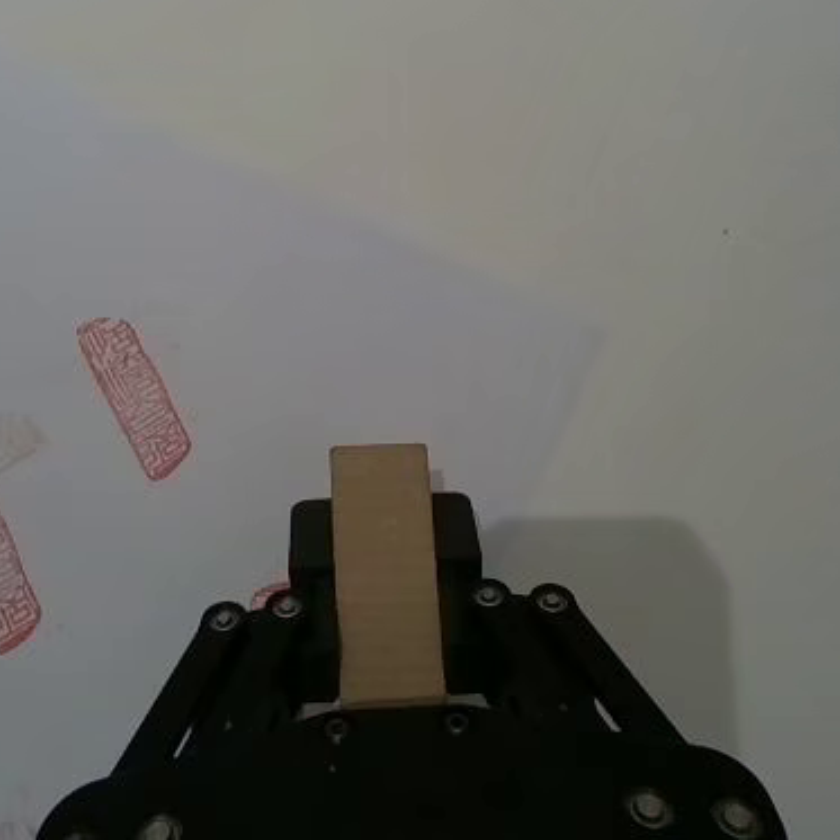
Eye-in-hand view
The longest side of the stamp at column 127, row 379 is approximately 4 cm.
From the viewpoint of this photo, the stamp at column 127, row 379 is 20 cm away.
